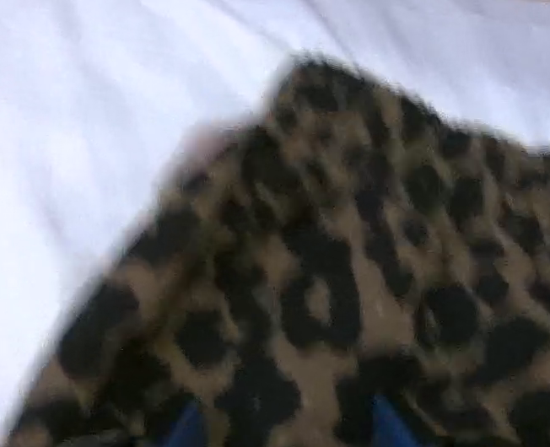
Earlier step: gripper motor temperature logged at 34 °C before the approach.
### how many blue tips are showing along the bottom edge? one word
Two

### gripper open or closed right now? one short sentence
The gripper is open.

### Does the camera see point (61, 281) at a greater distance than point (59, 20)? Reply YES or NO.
NO

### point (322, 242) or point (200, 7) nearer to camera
Point (322, 242)

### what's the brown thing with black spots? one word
Fabric

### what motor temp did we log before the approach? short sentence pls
The gripper motor was logged at 34 °C.

